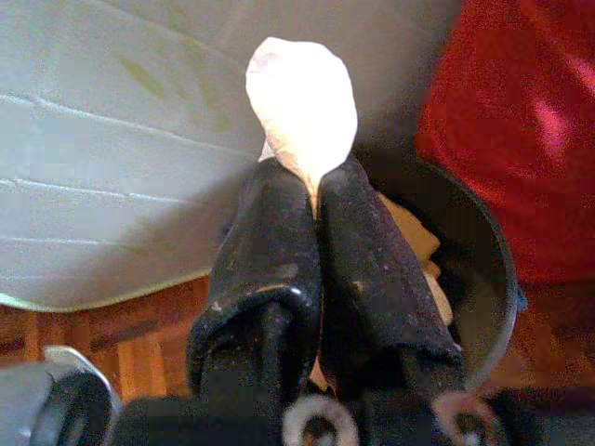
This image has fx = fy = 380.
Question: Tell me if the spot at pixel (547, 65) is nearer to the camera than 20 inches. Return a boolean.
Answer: true

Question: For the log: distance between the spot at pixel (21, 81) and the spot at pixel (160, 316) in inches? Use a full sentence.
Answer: The Euclidean distance from the spot at pixel (21, 81) to the spot at pixel (160, 316) measures 18.5 inches.

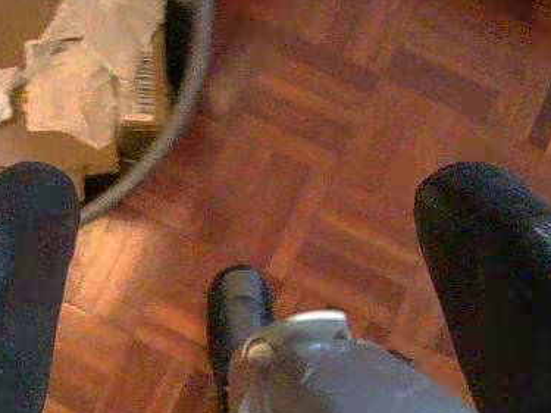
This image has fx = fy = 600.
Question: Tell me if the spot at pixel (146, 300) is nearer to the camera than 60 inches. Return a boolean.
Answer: true

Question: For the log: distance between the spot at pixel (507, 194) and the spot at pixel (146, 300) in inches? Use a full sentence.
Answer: The Euclidean distance from the spot at pixel (507, 194) to the spot at pixel (146, 300) measures 23.4 inches.

